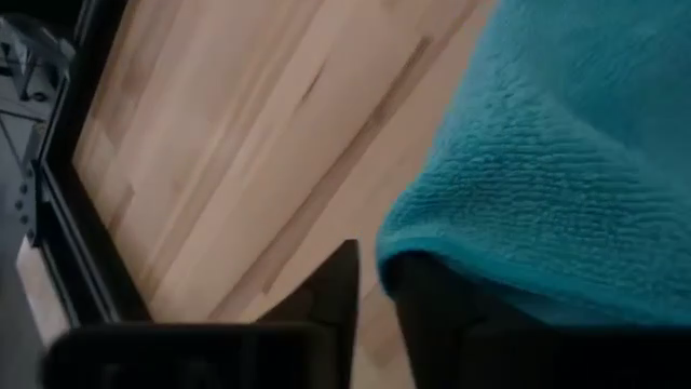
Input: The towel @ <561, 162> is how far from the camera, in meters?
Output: 0.096 meters.
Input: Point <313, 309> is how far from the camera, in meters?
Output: 0.063 meters.
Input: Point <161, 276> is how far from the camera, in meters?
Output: 0.251 meters.
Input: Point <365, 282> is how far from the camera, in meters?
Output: 0.169 meters.
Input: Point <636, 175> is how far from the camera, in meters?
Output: 0.091 meters.
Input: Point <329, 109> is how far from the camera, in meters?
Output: 0.178 meters.
